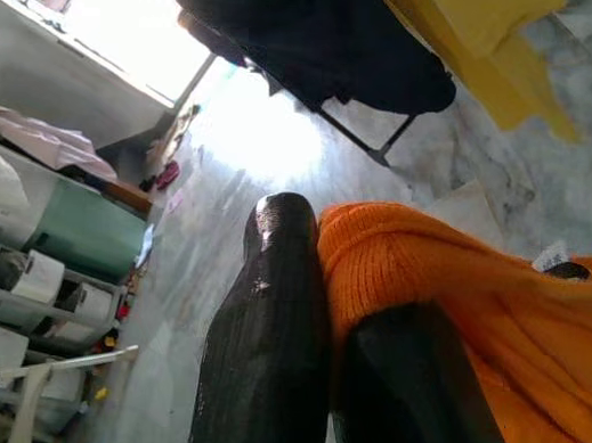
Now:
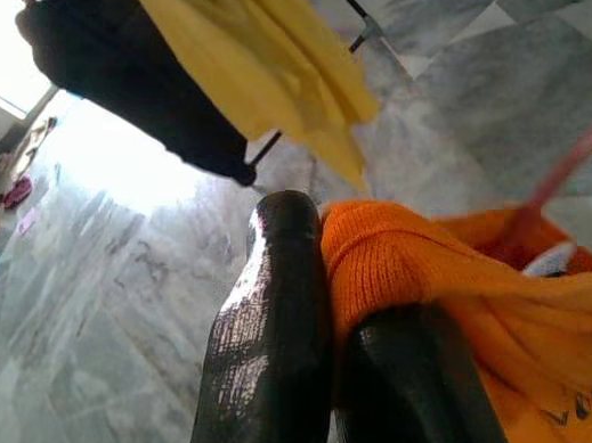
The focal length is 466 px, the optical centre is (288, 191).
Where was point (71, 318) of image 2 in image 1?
[214, 289]
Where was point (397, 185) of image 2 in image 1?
[555, 163]
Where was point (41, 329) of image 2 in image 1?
[189, 297]
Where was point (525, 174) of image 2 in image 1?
out of view
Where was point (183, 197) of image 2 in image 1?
[316, 178]
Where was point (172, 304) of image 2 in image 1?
hidden
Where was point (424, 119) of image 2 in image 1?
out of view
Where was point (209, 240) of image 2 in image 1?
hidden
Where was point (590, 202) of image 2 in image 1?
out of view
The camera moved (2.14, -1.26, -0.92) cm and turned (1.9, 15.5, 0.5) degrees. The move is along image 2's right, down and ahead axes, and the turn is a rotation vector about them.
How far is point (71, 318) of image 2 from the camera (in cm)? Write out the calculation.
Match in image 1: (214, 289)
Lens distortion: small
Without the rotation = (214, 289) rotated by (-1.9, -15.5, -0.5) degrees = (75, 316)
Disparity in x = 75 - 71 = 4 px, too small to triangulate
Estimated depth ≈ 151.1 cm
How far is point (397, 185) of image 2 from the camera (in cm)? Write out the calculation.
Match in image 1: (555, 163)
Lens distortion: small
Without the rotation = (555, 163) rotated by (-1.9, -15.5, -0.5) degrees = (406, 179)
Disparity in x = 406 - 397 = 9 px, too small to triangulate
Estimated depth ≈ 99.6 cm
